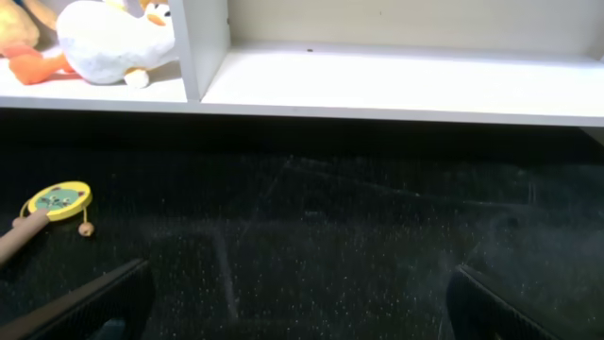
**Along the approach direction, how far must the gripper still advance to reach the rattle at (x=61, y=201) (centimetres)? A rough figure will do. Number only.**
17

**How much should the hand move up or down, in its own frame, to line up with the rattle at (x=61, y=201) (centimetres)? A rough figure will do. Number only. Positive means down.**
9

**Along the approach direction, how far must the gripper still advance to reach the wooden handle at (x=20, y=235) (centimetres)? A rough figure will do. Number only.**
12

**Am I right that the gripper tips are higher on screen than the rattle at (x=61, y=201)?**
no

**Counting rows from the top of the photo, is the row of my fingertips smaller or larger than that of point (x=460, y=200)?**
larger

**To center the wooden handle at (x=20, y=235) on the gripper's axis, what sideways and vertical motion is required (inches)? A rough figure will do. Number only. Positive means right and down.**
(-9, 4)

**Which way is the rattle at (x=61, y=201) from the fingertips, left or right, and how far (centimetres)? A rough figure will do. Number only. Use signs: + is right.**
-23

